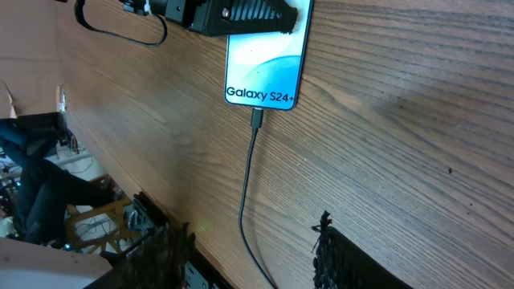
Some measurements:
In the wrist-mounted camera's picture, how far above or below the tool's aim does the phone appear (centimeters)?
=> up by 4.2
